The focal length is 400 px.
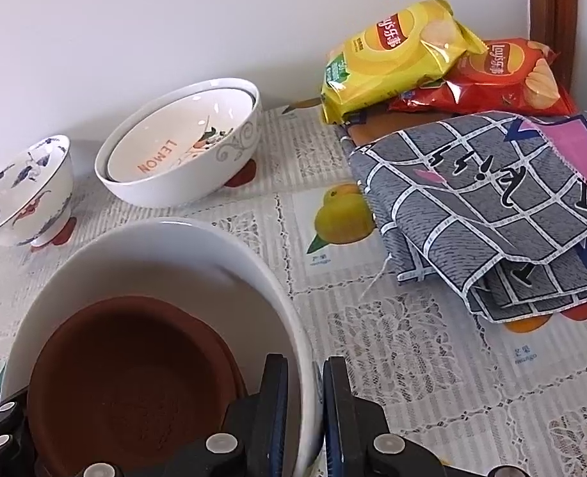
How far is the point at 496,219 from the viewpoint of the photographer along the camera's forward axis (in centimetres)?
25.7

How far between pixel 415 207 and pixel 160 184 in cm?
22.4

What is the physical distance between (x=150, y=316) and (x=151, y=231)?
3.0cm

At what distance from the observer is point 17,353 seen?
0.395 feet

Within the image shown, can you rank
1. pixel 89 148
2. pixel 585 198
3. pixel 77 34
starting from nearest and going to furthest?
pixel 585 198, pixel 77 34, pixel 89 148

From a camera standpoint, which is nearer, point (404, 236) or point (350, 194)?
point (404, 236)

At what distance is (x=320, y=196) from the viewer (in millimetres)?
356

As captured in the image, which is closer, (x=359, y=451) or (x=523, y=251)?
(x=359, y=451)

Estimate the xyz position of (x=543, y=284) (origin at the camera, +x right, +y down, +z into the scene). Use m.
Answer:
(0.170, 0.029, 0.228)

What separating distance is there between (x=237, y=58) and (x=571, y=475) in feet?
1.779

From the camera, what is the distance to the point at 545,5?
40.6cm

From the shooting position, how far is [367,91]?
0.377 m

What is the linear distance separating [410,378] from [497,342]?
65mm

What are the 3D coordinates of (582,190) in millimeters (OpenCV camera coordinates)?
(232, -43, 255)

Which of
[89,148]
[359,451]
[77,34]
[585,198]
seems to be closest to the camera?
[359,451]

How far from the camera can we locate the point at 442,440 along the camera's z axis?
201mm

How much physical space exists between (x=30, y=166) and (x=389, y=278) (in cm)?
51.6

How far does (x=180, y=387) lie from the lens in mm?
122

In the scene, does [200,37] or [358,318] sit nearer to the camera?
[358,318]

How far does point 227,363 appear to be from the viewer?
112mm

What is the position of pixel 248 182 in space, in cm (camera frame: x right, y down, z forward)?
(-4.7, -5.8, 40.9)

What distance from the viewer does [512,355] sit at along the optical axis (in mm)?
223

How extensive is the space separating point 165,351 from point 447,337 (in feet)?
0.627
